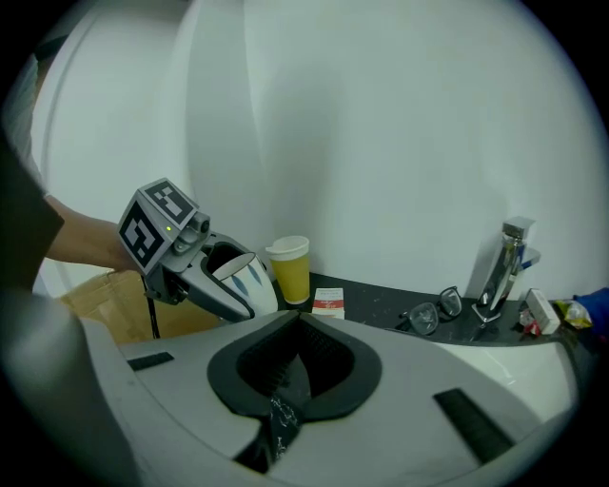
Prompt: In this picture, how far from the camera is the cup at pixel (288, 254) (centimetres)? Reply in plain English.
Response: The camera is separated from the cup at pixel (288, 254) by 24.6 centimetres.

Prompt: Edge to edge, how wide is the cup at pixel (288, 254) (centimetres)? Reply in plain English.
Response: The width across the cup at pixel (288, 254) works out to 6.6 centimetres.

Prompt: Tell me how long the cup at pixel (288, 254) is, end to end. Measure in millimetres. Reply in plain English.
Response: The physical length of the cup at pixel (288, 254) comes to roughly 142 millimetres.

